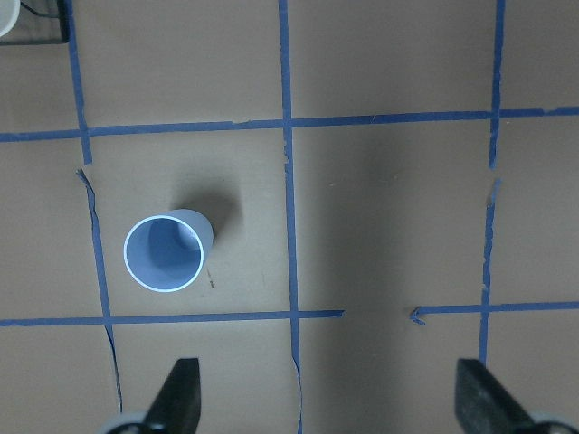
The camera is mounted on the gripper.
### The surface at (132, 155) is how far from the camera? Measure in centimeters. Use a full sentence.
Along the camera's viewing axis, the surface at (132, 155) is 50 cm out.

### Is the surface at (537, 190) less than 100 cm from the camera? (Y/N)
Y

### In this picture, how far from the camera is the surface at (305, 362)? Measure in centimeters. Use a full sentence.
The surface at (305, 362) is at a depth of 55 cm.

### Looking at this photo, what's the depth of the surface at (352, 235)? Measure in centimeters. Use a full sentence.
The surface at (352, 235) appears at a camera distance of 52 cm.

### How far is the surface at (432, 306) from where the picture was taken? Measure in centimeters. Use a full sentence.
From the viewpoint of this photo, the surface at (432, 306) is 53 cm away.

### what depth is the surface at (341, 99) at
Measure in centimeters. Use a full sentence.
Measured from the camera, the surface at (341, 99) is 49 cm away.

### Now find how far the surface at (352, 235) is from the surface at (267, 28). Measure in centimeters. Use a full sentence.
Going straight from the surface at (267, 28) to the surface at (352, 235) covers 26 cm.

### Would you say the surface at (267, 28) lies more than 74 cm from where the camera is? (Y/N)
N

